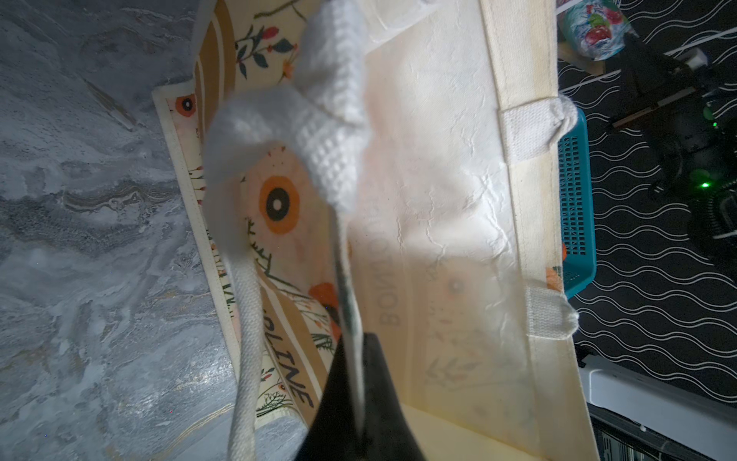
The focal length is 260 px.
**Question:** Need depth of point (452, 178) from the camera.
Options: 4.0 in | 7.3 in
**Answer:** 7.3 in

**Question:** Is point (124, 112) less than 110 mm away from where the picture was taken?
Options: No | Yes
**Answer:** No

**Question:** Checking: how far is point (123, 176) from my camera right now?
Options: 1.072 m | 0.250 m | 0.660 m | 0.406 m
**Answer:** 0.250 m

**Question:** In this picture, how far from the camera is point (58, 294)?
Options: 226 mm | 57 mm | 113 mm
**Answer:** 226 mm

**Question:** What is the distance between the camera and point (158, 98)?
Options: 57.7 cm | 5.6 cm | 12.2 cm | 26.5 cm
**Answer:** 26.5 cm

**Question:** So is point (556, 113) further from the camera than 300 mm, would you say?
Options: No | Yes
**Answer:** No

